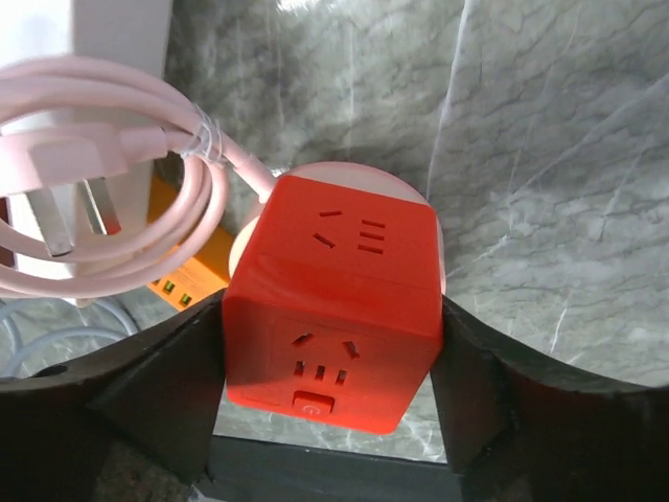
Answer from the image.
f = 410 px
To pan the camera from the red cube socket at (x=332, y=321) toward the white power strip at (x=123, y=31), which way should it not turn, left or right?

Right

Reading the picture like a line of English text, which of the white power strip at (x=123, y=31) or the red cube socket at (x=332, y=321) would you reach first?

The white power strip

